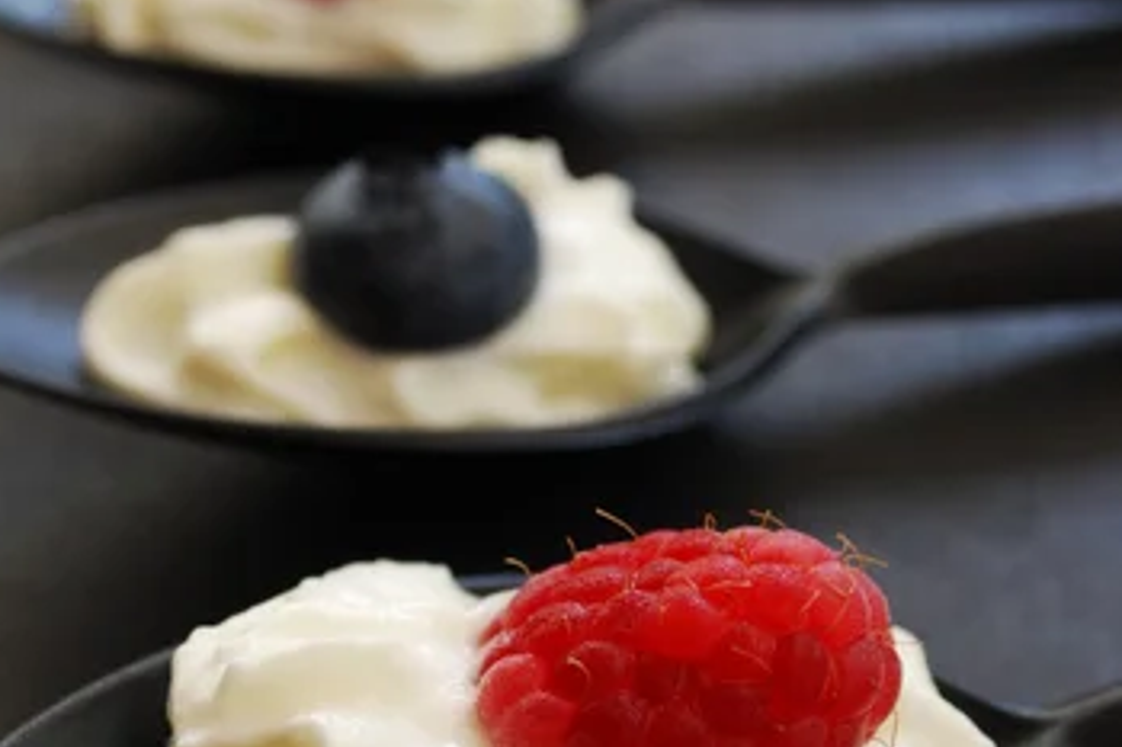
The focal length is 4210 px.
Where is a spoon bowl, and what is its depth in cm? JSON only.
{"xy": [81, 251], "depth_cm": 24.3}
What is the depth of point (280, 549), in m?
0.231
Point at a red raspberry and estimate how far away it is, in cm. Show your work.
Location: (690, 690)
Endpoints: (482, 719), (895, 662)
Apparent span = √((895 − 482)² + (719 − 662)²) = 417 px
True span ≈ 1.9 cm
Depth = focal length × true span ÷ apparent span = 4210 × 1.9 ÷ 417 = 19.2 cm
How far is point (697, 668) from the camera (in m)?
0.193
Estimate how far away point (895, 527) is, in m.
0.234
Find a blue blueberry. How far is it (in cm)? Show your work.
Location: (415, 251)
Endpoints: (296, 248), (540, 258)
Apparent span = √((540 − 296)² + (258 − 248)²) = 244 px
True span ≈ 1.3 cm
Depth = focal length × true span ÷ apparent span = 4210 × 1.3 ÷ 244 = 22.4 cm
